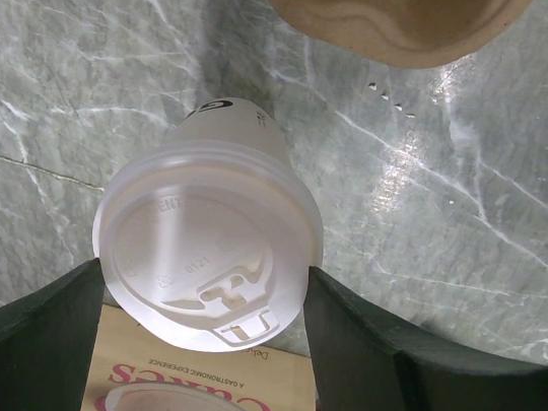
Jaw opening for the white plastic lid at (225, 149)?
Approx. 3.3 inches

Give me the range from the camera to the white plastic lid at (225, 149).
Approx. 5.0 inches

